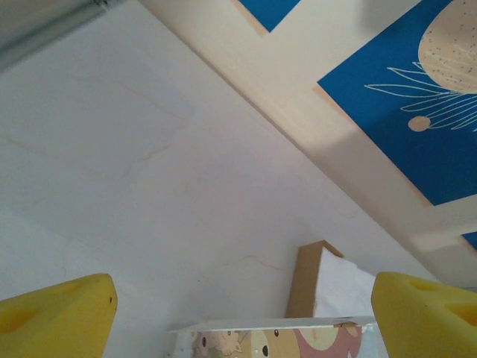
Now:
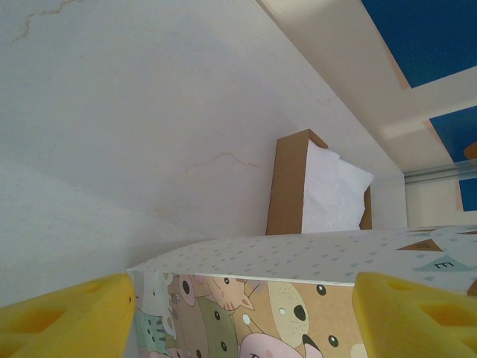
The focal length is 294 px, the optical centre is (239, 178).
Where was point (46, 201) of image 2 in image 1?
[118, 280]
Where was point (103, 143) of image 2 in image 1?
[160, 242]
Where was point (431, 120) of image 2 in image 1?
[464, 236]
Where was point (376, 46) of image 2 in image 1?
[391, 171]
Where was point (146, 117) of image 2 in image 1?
[192, 225]
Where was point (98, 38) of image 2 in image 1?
[169, 172]
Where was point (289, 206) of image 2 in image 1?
[303, 307]
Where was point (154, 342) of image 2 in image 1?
out of view
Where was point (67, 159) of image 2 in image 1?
[136, 252]
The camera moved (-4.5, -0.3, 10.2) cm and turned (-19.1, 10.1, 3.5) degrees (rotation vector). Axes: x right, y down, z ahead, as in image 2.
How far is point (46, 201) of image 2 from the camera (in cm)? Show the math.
In image 1: (118, 280)
Lens distortion: small
With the camera's turn undone = (118, 280) rotated by (19.1, -10.1, -3.5) degrees = (66, 191)
Parallax in x = 66 - 46 = 20 px
Pixels from centre = 66 - 239 = -173 px
Depth = (focal length * move right - pixels from centre * move ahead) / parallax = (294 * (-4.5) - (-173) * 10.2) / 20 = (-1323 - (-1764.6)) / 20 = 441.6 / 20 = 22.1 cm
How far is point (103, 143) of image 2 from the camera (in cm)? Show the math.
In image 1: (160, 242)
Lens distortion: small
With the camera's turn undone = (160, 242) rotated by (19.1, -10.1, -3.5) degrees = (104, 150)
Parallax in y = 150 - 143 = 7 px, too small to triangulate
Estimated depth ~ 26.2 cm
